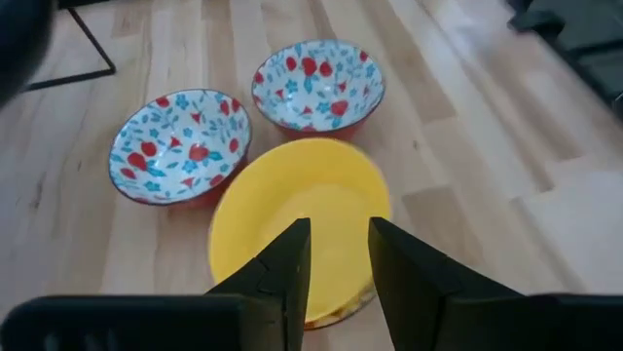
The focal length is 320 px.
Compute the norm of the vector from the surface at <234, 253> to the surface at <531, 121>. A rough figure will do.
Answer:
0.31m.
Compared with the surface at <401, 208>, is the surface at <234, 253> closer to the camera? Yes or no?
Answer:
Yes.
What's the depth of the surface at <146, 267> in this frame? A rough figure will do.
Answer:
0.26m.
